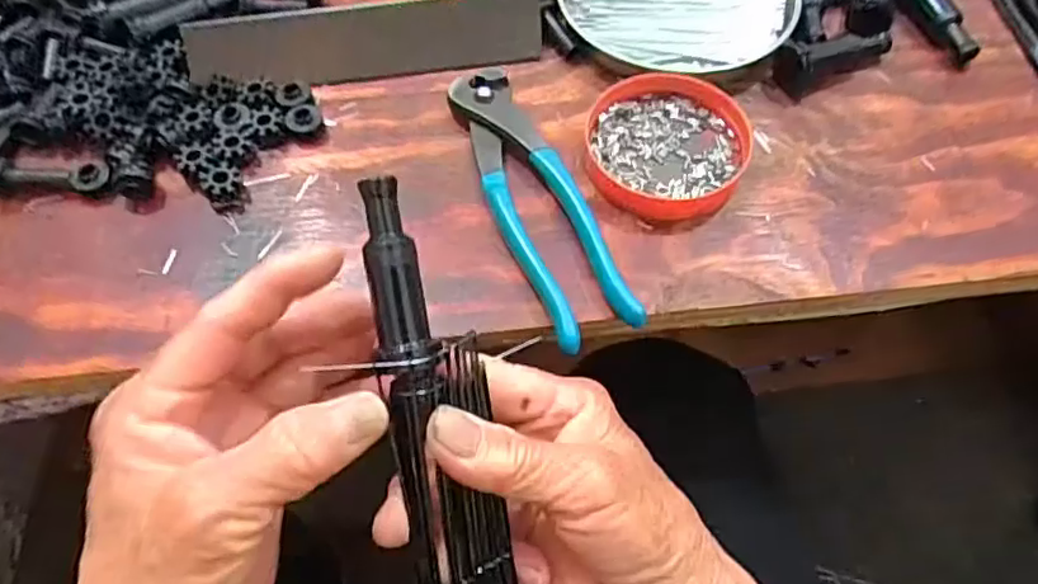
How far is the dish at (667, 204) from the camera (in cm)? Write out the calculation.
Edges: (584, 147), (752, 147)
Real span parallel to the image plane ≈ 8.5 cm
Apparent span = 752 - 584 = 168 px
Focal length ≈ 730 px
Depth = focal length · real span / apparent span = 730 · 8.5 / 168 = 36.9 cm
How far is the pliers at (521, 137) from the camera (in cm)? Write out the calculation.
Edges: (493, 67), (633, 327)
Real span parallel to the image plane ≈ 14.2 cm
Apparent span = √((633 - 493)² + (327 - 67)²) = 295 px
Depth = focal length · real span / apparent span = 730 · 14.2 / 295 = 35.1 cm
